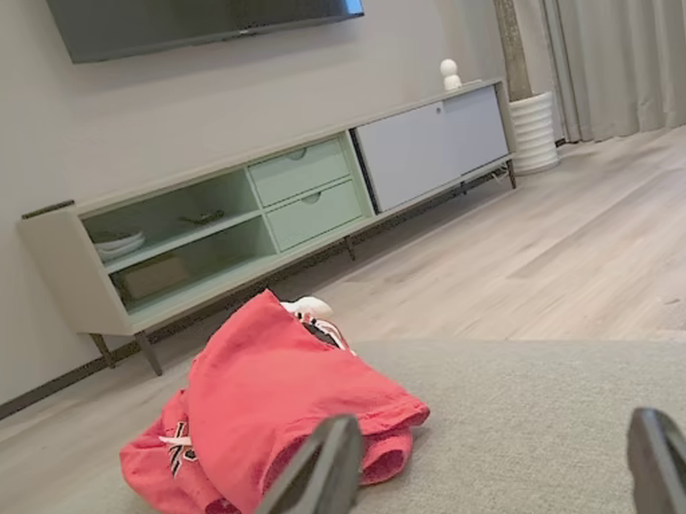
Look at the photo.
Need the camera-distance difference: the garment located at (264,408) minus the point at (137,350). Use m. -2.00
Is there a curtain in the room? Yes, a grey curtain hangs at the upper right.
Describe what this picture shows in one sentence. A crumpled red garment lies on a grey fabric surface in front of gripper fingers, with a long low cabinet, a wall-mounted screen, a white planter and a curtain behind it.
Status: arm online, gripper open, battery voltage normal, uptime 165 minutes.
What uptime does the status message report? 165 minutes
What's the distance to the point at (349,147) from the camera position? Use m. 2.51
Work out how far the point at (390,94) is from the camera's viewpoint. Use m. 3.17
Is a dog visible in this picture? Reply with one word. No
